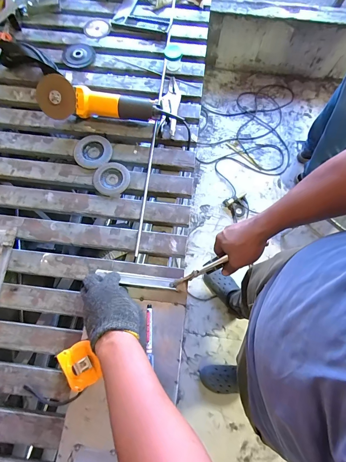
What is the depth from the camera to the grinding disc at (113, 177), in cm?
65.5
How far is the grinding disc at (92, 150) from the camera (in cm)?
67.6
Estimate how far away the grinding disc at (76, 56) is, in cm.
78.4
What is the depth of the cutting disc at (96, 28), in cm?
82.0
